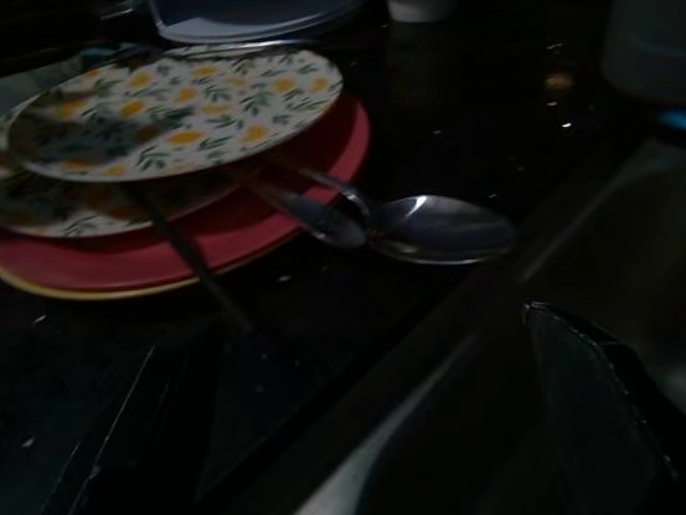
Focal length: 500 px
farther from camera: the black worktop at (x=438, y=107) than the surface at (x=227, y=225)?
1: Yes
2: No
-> 1
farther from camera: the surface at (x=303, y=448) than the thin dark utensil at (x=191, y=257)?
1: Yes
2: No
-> 2
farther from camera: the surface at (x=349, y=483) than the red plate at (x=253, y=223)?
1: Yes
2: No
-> 2
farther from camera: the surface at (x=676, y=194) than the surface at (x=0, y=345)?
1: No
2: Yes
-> 2
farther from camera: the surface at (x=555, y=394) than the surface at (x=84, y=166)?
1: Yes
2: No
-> 2
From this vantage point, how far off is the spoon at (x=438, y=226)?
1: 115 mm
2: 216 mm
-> 2
